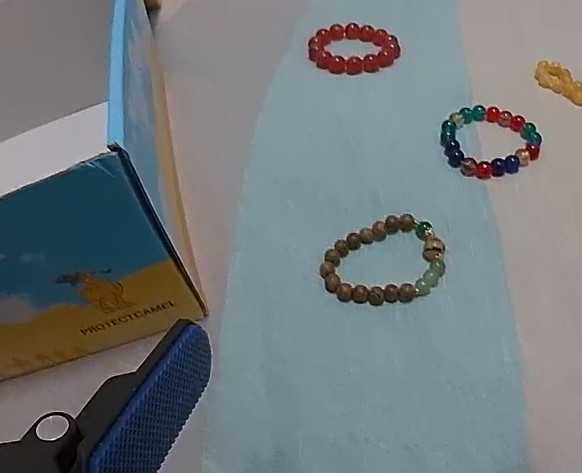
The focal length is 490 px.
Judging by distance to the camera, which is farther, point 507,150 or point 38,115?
point 38,115

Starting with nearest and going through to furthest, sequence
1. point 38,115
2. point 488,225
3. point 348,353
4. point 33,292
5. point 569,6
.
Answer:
point 33,292 < point 348,353 < point 488,225 < point 38,115 < point 569,6

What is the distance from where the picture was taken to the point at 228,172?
319 millimetres

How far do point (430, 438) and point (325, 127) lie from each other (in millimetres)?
212

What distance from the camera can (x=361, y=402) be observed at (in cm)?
21.7

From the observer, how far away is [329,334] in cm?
24.0

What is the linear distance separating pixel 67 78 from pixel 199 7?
0.645ft

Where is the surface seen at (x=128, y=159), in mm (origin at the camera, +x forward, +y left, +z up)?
(171, 60, 26)

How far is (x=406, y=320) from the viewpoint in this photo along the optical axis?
236 millimetres

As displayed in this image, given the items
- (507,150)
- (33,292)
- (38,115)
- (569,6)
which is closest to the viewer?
(33,292)

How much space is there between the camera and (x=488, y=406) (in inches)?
7.93

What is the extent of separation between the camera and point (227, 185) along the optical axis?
0.312 metres

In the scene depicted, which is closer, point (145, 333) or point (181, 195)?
point (145, 333)

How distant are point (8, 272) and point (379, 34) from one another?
1.112ft

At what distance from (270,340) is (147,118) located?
0.129 metres

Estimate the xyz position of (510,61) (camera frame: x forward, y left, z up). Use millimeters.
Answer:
(352, -173, 142)

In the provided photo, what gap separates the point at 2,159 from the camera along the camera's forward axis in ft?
1.202

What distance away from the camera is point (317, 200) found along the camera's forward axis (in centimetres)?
29.1

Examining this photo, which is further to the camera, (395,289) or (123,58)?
(395,289)

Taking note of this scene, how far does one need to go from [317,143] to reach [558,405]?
21.7 centimetres

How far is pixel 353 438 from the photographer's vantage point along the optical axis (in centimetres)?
20.7

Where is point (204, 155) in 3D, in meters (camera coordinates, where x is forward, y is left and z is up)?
(0.334, 0.060, 0.054)

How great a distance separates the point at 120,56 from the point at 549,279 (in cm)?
23.8
